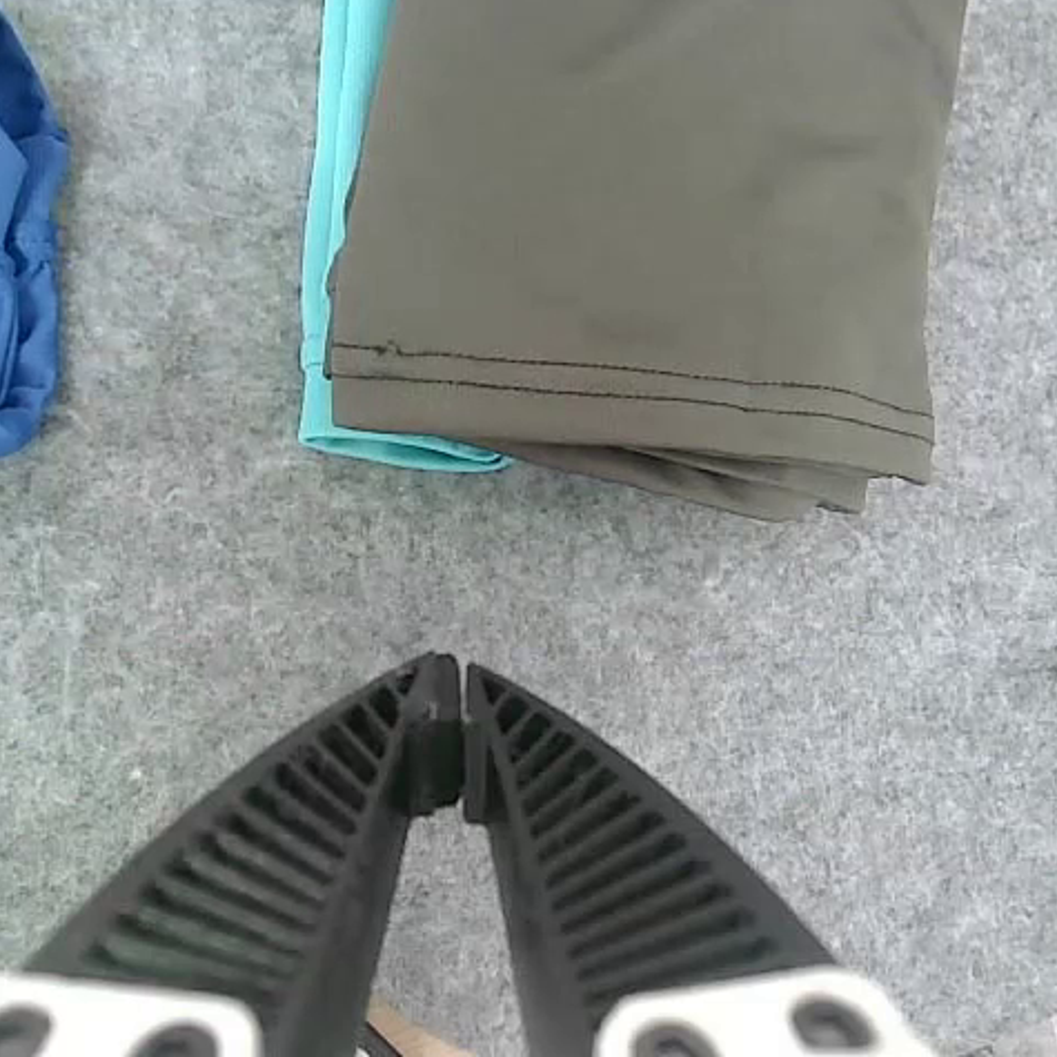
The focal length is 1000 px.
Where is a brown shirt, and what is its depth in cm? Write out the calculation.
Pixel: (648, 190)
Opposite edges: (308, 212), (927, 259)
Size in pixels = √((927 - 308)² + (259 - 212)²) = 621 px
Actual size ≈ 16.0 cm
Distance = focal length × actual size / size in pixels = 1000 × 16.0 / 621 = 25.8 cm
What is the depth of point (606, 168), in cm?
23.9
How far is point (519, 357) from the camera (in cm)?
22.4
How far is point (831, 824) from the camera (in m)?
0.287
